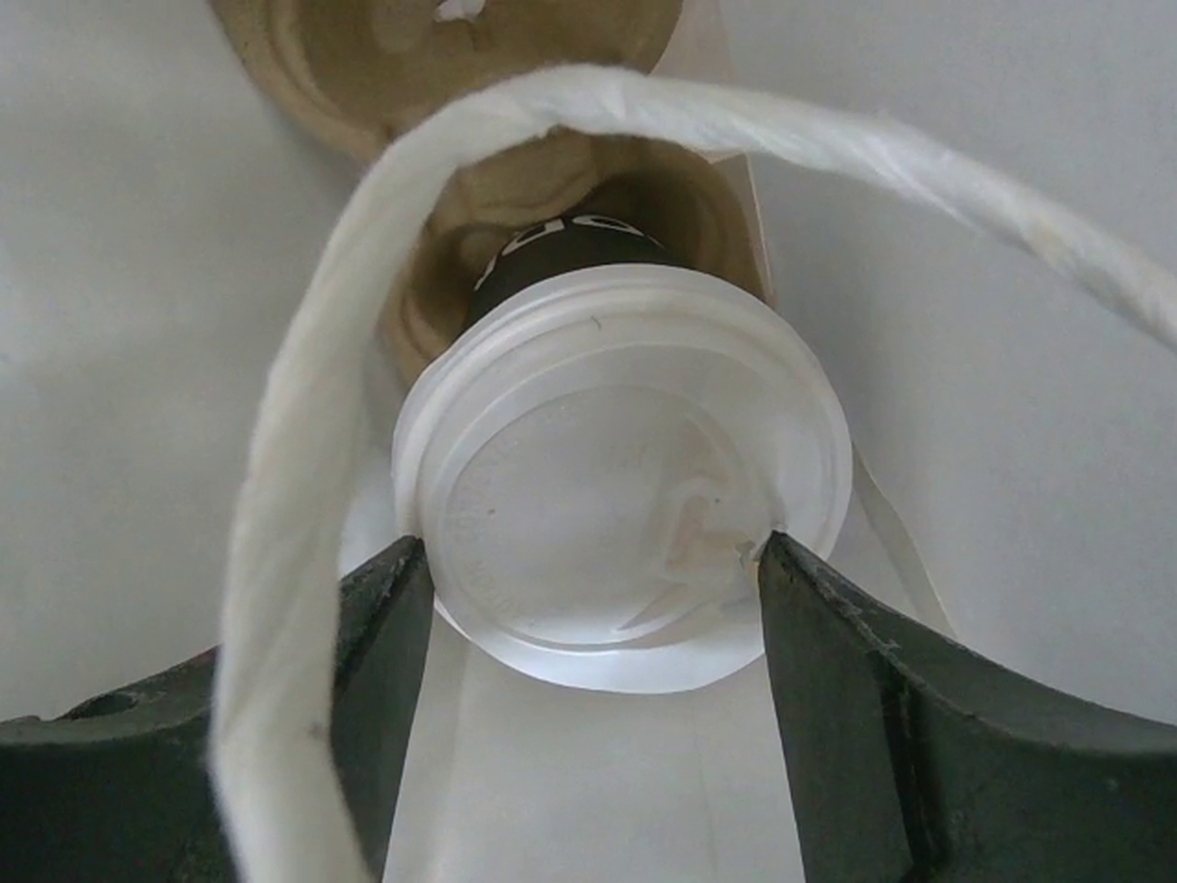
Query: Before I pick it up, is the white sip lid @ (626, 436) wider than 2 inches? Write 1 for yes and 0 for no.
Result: 1
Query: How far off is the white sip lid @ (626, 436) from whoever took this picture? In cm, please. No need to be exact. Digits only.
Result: 13
